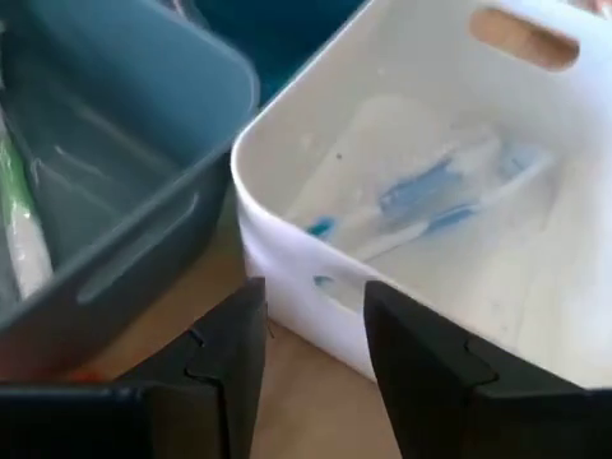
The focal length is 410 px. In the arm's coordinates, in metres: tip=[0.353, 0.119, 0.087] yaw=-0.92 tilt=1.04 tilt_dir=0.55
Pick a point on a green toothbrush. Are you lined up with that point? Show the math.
Green toothbrush: at (29, 259)
Spot straight below the gripper: (275, 392)
Error right in the picture: about -0.103 m
Error up in the picture: about 0.042 m
Picture right, in the arm's axes = (cos(yaw), sin(yaw)) = (cos(-0.92), sin(-0.92)) = (0.606, -0.796)
Picture up, in the arm's axes = (-sin(yaw), cos(yaw)) = (0.796, 0.606)
Move = error right * picture right + error up * picture up = -0.103 * (0.606, -0.796) + 0.042 * (0.796, 0.606) = (-0.029, 0.107) m
New position = tip + move = (0.353, 0.119) + (-0.029, 0.107) = (0.324, 0.226) m
Length of the move = sqrt((-0.029)^2 + 0.107^2) = 0.111 m
Lined up (within 0.02 m)? 0.111 >= 0.02, so no
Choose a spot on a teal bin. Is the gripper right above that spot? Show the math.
Teal bin: at (129, 96)
Spot straight below the gripper: (275, 392)
Error right in the picture: about -0.079 m
Error up in the picture: about 0.124 m
Picture right, in the arm's axes = (cos(yaw), sin(yaw)) = (cos(-0.92), sin(-0.92)) = (0.606, -0.796)
Picture up, in the arm's axes = (-sin(yaw), cos(yaw)) = (0.796, 0.606)
Move = error right * picture right + error up * picture up = -0.079 * (0.606, -0.796) + 0.124 * (0.796, 0.606) = (0.051, 0.138) m
New position = tip + move = (0.353, 0.119) + (0.051, 0.138) = (0.404, 0.257) m
Length of the move = sqrt(0.051^2 + 0.138^2) = 0.147 m
Lined up (within 0.02 m)? 0.147 >= 0.02, so no
